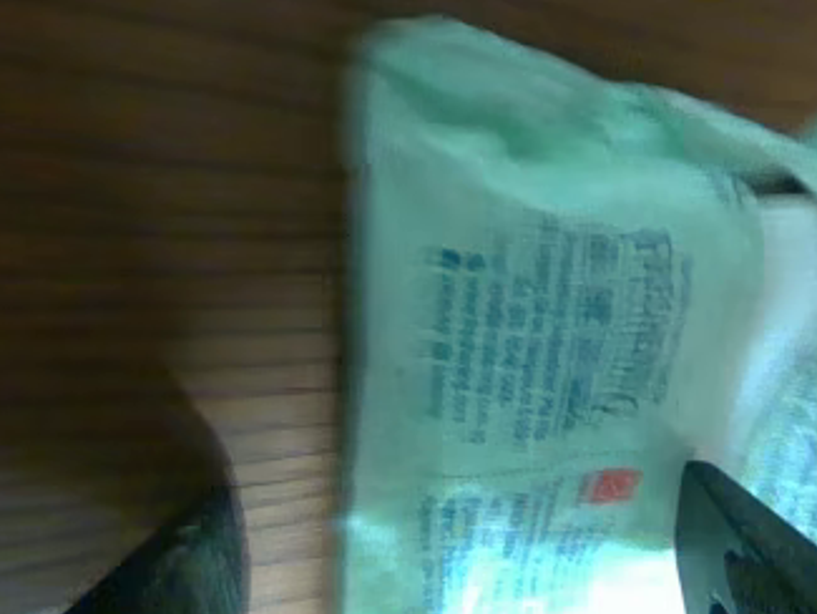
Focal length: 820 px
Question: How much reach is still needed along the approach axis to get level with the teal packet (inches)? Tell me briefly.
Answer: Something like 0.5 inches.

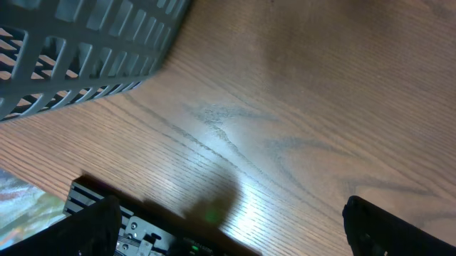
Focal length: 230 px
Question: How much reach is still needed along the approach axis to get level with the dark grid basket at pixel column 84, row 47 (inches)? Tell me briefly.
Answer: Something like 3.5 inches.

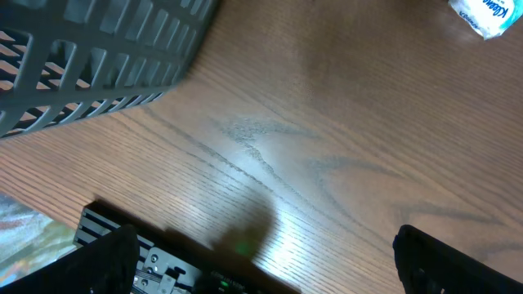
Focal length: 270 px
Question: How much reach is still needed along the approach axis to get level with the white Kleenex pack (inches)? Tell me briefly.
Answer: Something like 7.5 inches.

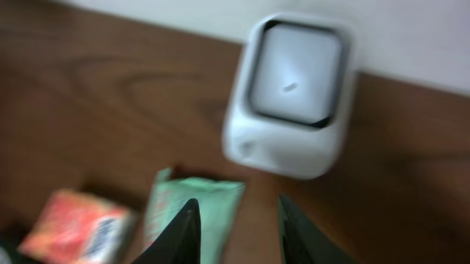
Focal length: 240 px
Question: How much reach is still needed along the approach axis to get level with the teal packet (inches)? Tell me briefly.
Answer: Something like 4.3 inches.

